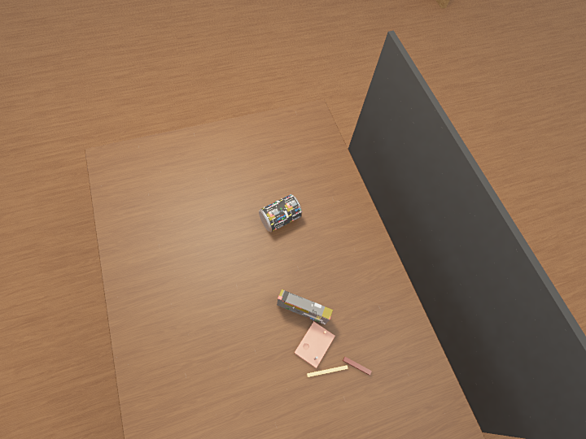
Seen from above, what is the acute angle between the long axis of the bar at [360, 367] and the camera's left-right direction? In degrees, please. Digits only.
27
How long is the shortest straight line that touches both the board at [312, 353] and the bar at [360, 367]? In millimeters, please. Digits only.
47
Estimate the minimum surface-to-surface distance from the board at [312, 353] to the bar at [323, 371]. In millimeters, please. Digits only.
8
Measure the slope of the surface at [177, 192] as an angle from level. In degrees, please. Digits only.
0
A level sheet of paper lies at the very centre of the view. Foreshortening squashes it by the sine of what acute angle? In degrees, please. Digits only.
64
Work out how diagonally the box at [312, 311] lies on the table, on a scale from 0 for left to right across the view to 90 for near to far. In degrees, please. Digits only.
21
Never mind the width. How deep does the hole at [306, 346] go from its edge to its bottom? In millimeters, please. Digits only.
6
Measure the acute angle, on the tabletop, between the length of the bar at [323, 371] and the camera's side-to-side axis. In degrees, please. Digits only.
11
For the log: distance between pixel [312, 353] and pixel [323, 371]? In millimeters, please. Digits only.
53
